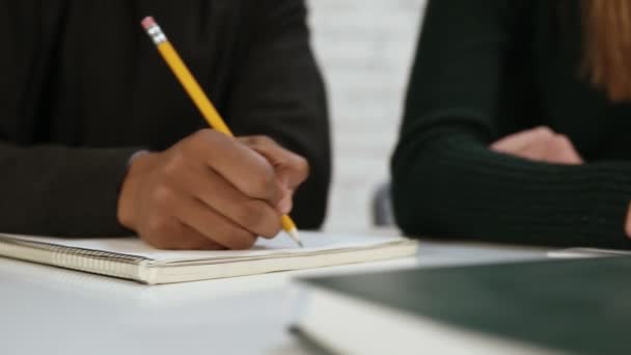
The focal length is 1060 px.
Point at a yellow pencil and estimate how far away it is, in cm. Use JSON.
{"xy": [199, 98], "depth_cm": 69.5}
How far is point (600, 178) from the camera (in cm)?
77.1
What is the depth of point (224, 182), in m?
0.65
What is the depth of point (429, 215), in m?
0.89
